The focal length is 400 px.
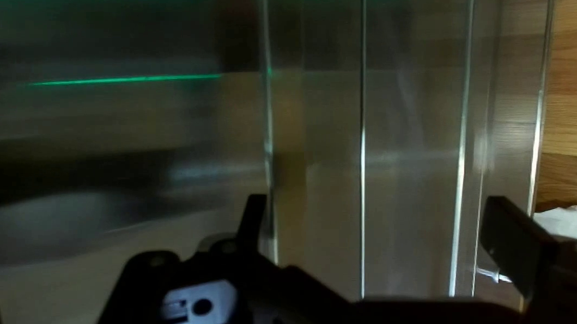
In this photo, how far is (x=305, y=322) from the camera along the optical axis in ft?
0.264

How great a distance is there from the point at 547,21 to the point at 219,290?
500mm

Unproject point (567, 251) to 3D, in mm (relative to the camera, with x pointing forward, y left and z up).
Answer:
(113, -80, -26)

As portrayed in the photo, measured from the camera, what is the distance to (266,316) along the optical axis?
9.4 centimetres

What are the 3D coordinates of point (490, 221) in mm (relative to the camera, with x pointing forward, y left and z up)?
(151, -78, -23)

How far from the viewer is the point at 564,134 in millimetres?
757

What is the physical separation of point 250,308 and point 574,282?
0.077 metres

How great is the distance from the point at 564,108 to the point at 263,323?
0.854 m

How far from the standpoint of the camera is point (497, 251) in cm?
14.5

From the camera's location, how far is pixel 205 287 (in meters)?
0.113

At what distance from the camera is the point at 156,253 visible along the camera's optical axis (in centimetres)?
10.9

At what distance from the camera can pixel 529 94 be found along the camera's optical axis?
1.514ft

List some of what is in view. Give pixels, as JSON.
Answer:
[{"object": "top drawer", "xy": [99, 164]}, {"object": "long handle", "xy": [268, 131]}]

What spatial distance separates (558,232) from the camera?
773 mm
